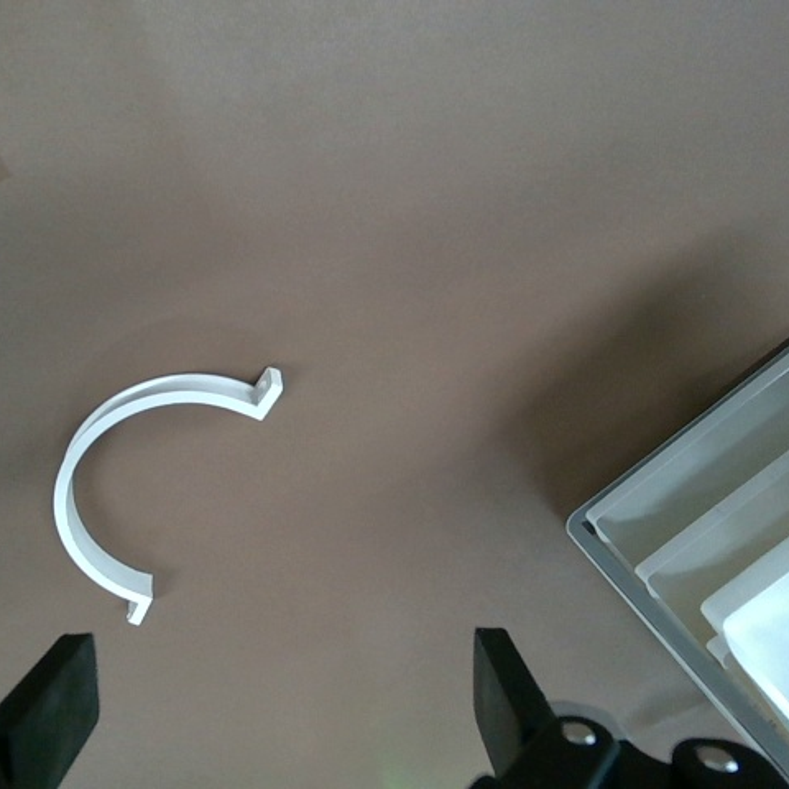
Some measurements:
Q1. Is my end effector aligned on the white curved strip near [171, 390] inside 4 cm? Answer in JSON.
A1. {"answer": false}

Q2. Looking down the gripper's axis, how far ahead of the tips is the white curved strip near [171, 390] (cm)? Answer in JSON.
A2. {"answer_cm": 21}

